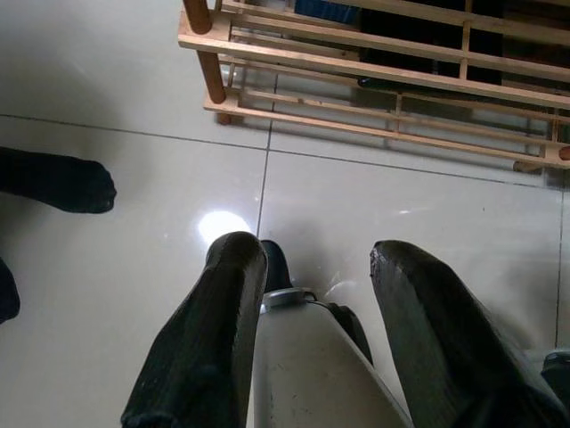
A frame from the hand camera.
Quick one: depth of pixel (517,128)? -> Pixel (517,128) has a depth from the camera of 71.2 cm.
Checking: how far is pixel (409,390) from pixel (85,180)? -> A string stretched from pixel (409,390) to pixel (85,180) would measure 64.9 cm.
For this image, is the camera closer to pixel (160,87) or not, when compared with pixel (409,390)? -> No
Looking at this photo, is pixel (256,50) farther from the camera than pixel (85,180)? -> No
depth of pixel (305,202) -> Measured from the camera, pixel (305,202) is 67.3 cm away.
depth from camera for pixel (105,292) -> In this image, the depth of pixel (105,292) is roughly 63.3 cm.
